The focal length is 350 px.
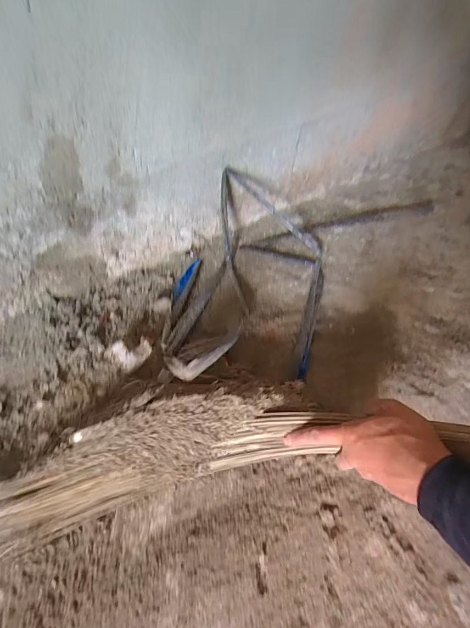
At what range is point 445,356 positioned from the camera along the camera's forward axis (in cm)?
54.3

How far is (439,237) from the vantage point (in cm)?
77.1

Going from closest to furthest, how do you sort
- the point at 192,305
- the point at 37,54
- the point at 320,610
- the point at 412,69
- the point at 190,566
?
the point at 320,610, the point at 190,566, the point at 37,54, the point at 192,305, the point at 412,69

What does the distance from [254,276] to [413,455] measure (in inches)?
18.49

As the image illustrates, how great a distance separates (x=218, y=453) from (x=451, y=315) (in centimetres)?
45.8

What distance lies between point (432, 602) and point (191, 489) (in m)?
0.27

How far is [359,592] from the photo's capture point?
1.146 feet

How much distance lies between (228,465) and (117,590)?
169 mm

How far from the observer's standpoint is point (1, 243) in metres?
0.58

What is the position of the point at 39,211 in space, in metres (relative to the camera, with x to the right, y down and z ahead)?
(-0.318, -0.166, 0.570)

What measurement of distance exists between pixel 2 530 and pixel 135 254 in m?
0.50

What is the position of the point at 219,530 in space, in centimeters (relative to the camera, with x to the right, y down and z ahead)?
(-1.8, 24.5, 39.7)

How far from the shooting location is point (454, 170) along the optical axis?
3.329 ft

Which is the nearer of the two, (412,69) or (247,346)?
(247,346)

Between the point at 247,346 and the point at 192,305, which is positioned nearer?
the point at 247,346

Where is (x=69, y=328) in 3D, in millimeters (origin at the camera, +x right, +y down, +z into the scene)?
(-301, 26, 638)

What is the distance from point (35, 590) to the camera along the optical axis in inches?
14.62

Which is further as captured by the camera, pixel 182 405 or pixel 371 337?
pixel 371 337

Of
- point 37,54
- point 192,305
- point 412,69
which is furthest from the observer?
point 412,69

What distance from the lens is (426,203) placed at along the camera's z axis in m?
0.88

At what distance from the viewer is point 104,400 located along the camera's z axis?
0.52 meters

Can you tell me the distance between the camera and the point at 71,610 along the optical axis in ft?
1.18

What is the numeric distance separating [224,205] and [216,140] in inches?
5.10
